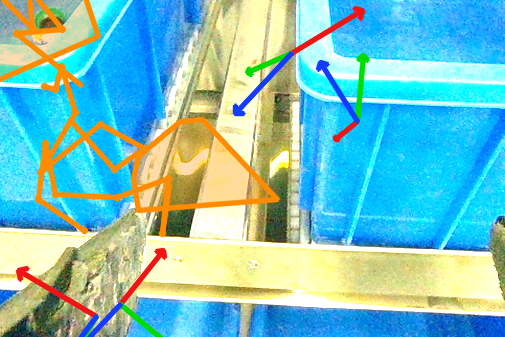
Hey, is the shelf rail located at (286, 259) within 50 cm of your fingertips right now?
Yes.

